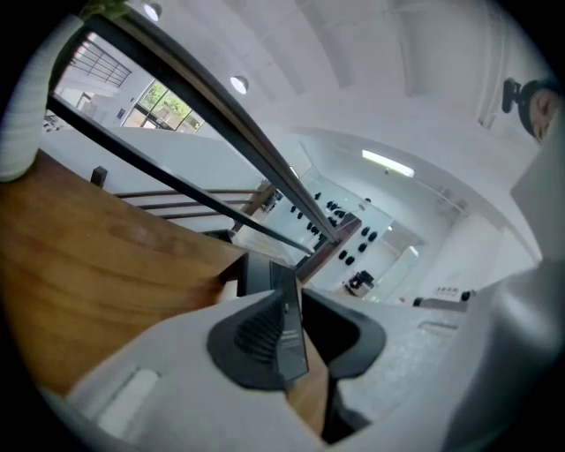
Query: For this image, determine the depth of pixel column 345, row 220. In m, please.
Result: The depth of pixel column 345, row 220 is 1.23 meters.
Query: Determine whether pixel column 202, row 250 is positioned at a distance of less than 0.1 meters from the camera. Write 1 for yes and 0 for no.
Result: 0
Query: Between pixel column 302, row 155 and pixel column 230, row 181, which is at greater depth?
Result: From the camera's viewpoint, the farther of pixel column 302, row 155 and pixel column 230, row 181 is pixel column 302, row 155.
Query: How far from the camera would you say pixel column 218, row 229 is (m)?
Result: The z-distance from the camera to pixel column 218, row 229 is 1.97 meters.
